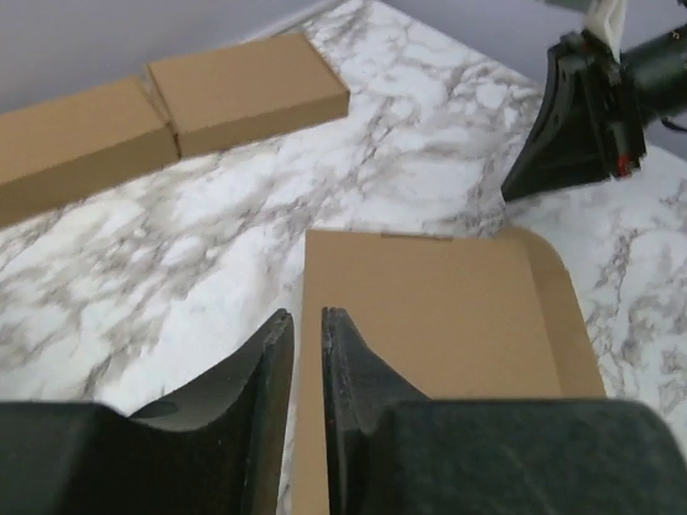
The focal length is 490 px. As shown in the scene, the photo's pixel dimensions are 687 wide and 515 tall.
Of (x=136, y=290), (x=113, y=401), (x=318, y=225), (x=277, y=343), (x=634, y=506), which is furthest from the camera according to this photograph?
(x=318, y=225)

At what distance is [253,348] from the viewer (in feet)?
0.349

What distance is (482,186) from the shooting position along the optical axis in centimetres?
52.7

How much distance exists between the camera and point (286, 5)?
67.8 cm

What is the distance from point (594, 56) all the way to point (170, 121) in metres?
0.382

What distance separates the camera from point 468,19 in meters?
0.696

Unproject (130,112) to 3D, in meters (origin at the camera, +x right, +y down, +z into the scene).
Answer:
(-0.209, -0.142, 0.468)

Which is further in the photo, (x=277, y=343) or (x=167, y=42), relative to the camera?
(x=167, y=42)

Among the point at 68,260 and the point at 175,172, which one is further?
the point at 175,172

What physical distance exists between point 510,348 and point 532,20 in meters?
0.493

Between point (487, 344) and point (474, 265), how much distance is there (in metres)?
0.068

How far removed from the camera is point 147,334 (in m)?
0.392

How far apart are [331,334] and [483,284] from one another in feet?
0.935

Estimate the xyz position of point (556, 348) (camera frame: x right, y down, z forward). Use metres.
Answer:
(0.172, 0.073, 0.394)

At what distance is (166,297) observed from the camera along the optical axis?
41.3 cm

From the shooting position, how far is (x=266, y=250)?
1.479 ft

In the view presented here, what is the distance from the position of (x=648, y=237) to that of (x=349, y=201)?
314mm

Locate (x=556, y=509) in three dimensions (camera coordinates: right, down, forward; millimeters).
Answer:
(13, 15, 29)

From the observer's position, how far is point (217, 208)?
1.556 ft

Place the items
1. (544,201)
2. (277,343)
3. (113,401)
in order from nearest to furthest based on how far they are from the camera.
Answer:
(277,343)
(113,401)
(544,201)

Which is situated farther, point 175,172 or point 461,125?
point 461,125

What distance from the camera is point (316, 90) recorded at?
543mm

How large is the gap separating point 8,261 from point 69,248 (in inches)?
2.03
